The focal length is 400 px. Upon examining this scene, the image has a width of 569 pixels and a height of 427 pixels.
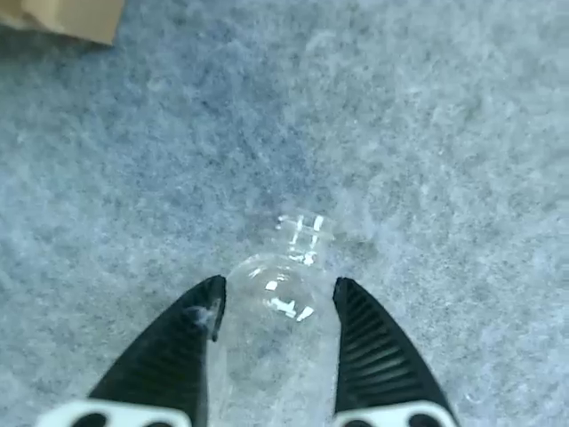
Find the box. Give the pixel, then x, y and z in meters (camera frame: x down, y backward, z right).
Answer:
(61, 19), at (-0.038, -0.078, -0.046)

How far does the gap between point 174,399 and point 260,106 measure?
0.272ft

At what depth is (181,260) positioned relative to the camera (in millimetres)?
137

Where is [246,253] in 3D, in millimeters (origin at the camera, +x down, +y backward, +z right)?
(14, -137, -17)

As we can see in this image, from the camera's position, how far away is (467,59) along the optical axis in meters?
0.123

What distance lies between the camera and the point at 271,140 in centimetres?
12.6

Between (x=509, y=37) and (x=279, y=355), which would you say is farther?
(x=279, y=355)

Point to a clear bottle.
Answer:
(285, 312)

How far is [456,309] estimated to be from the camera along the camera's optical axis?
150 mm

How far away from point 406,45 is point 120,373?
0.114 m

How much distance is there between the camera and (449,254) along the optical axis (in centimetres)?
14.3

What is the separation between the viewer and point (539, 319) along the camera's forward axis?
154mm

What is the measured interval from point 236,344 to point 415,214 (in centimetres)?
8.0

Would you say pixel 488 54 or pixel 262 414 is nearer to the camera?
pixel 488 54

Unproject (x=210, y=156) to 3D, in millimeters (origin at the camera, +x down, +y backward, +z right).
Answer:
(-18, -126, -27)

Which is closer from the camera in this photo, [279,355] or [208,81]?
[208,81]

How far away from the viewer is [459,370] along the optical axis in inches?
6.23

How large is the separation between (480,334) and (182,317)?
4.51 inches

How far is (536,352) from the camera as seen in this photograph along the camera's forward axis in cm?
15.8
